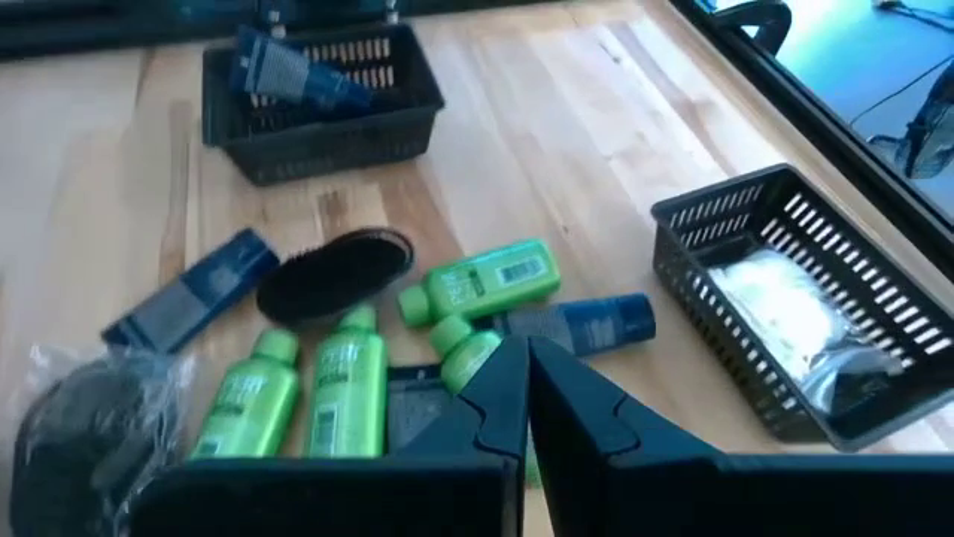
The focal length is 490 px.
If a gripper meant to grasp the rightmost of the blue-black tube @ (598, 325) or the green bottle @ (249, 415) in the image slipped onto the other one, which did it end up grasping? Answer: the green bottle
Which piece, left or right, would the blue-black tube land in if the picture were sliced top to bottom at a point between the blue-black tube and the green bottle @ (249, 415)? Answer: right
